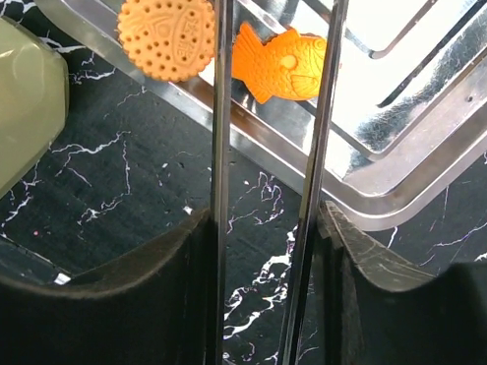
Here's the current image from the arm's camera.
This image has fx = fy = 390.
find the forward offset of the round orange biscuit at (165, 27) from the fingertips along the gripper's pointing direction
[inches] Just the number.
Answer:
3.4
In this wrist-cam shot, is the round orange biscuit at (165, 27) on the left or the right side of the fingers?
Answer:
left
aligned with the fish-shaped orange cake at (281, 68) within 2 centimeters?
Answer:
Yep
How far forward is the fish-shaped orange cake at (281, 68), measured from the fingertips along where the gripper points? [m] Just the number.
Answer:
0.078
